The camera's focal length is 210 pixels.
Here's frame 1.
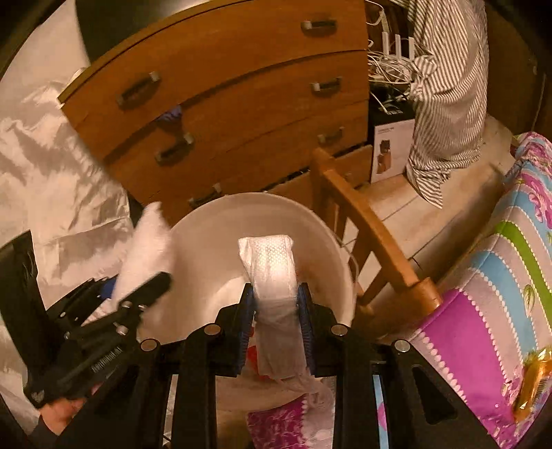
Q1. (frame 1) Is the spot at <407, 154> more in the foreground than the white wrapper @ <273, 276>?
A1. No

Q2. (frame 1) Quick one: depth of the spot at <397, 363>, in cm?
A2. 5.4 cm

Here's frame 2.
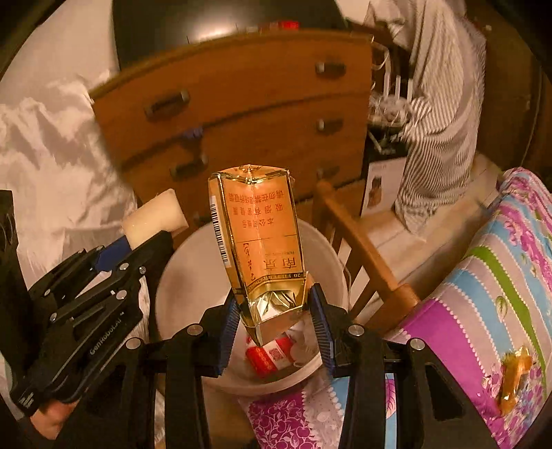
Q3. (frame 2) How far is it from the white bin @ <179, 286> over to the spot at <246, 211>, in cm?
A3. 21.8 cm

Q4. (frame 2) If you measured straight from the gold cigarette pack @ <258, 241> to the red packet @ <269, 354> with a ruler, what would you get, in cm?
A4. 27.1 cm

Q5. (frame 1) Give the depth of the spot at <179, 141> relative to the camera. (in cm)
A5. 42.2 cm

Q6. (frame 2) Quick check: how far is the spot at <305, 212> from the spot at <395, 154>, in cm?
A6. 46.3 cm

